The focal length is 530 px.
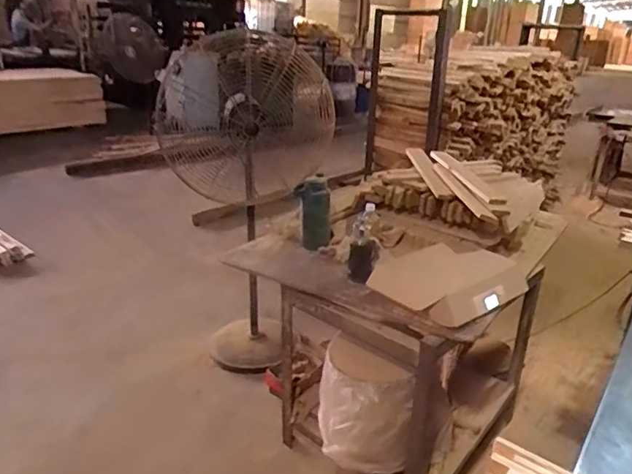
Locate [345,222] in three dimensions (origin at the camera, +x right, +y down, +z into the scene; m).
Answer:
(0.120, -0.059, 2.124)

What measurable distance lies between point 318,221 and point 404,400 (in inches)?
27.97

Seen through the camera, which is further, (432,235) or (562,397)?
(562,397)

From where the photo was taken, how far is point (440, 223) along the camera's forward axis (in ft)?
6.444

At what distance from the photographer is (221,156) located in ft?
7.639

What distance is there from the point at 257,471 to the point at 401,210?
116.9 cm

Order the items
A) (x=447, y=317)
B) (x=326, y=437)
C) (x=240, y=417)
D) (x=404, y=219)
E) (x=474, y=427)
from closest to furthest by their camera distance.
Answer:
(x=447, y=317), (x=326, y=437), (x=474, y=427), (x=404, y=219), (x=240, y=417)

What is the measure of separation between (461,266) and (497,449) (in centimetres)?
68.1

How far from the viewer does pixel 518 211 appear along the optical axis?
1.992 meters

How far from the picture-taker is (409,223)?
206.1 centimetres

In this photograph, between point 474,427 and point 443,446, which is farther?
point 474,427

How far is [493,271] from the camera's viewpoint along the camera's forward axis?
154.7 centimetres

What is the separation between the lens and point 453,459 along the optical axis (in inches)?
69.93

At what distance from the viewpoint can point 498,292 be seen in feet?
4.872

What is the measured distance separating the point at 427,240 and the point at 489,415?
706 millimetres

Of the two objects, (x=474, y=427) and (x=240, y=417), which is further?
(x=240, y=417)

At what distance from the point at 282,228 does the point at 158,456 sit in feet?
3.492

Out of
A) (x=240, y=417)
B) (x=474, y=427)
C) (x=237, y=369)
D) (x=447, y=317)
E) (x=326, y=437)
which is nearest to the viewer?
(x=447, y=317)

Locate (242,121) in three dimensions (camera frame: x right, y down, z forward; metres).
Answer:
(-0.295, -0.462, 2.162)

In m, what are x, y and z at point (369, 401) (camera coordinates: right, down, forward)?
(0.155, 0.476, 1.498)

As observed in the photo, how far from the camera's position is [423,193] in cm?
196.9

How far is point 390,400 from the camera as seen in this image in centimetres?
152.6

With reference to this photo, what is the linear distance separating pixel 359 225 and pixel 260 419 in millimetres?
1142
